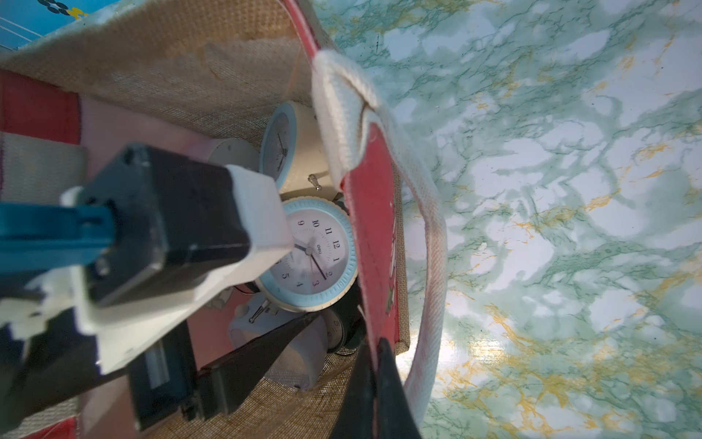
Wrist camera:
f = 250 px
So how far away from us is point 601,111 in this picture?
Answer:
268 millimetres
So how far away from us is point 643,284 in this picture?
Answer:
255 millimetres
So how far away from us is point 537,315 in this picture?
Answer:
277 millimetres
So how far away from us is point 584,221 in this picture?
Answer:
268 millimetres
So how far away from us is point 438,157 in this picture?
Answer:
309 millimetres
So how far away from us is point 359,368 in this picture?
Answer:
77 millimetres
